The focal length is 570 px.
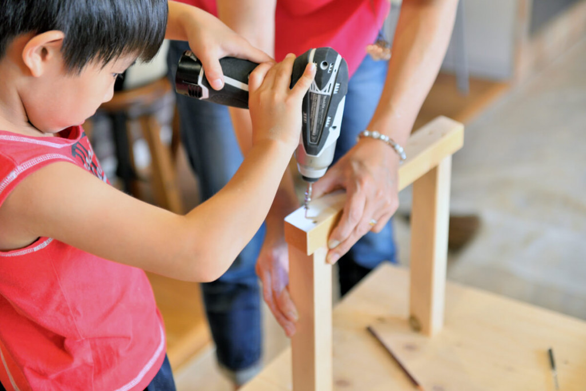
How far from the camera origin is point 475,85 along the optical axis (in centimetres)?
324

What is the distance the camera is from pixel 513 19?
3.06 meters

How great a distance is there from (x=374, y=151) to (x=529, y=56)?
9.35 ft

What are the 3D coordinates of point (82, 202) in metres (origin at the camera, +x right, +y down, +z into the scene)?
(-0.20, 0.01, 0.53)

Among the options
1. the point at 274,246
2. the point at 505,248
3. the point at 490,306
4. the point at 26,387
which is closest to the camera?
the point at 26,387

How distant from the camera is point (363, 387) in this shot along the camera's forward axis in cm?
93

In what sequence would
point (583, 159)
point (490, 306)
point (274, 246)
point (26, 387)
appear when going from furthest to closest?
point (583, 159)
point (490, 306)
point (274, 246)
point (26, 387)

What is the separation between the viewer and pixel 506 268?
1.93 m

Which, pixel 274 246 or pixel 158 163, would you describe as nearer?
pixel 274 246

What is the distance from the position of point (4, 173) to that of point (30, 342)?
0.85 ft

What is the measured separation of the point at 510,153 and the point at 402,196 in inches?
24.6

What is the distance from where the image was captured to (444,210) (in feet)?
3.18

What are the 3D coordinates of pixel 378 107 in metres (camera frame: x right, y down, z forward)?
(0.14, -0.14, 0.93)

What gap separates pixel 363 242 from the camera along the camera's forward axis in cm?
126

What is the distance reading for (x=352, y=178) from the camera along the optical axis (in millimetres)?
823

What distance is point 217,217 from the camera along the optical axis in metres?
0.57

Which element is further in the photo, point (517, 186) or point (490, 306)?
point (517, 186)

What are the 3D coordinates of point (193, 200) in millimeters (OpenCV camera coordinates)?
(-422, 21, 2398)

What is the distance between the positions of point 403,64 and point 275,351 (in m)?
1.07

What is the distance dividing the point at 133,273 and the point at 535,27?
311cm

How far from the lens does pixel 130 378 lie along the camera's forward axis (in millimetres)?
734

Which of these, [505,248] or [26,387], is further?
[505,248]

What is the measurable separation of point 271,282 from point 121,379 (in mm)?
285
